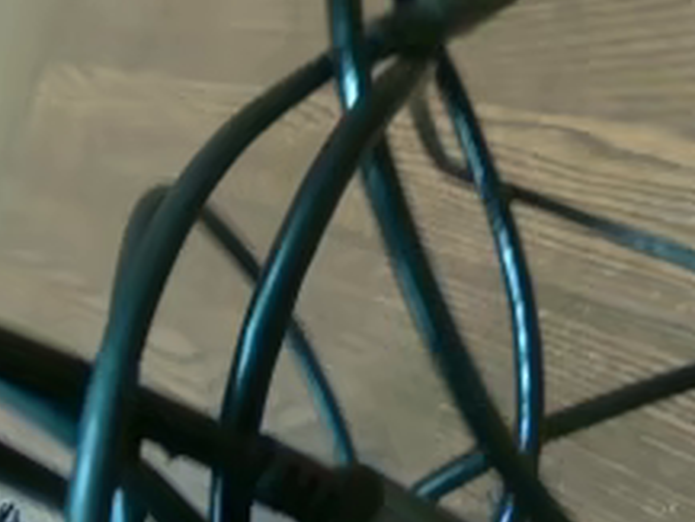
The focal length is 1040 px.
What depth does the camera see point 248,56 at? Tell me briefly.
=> In this image, the depth of point 248,56 is roughly 68.6 cm.
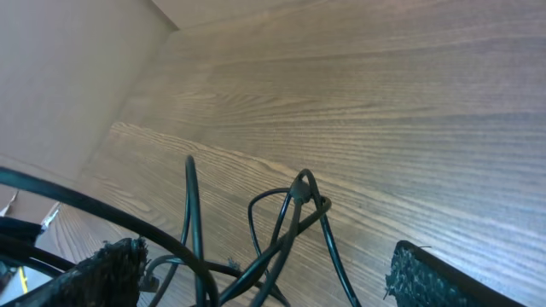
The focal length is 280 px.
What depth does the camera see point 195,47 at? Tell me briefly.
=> In this image, the depth of point 195,47 is roughly 81.0 cm.
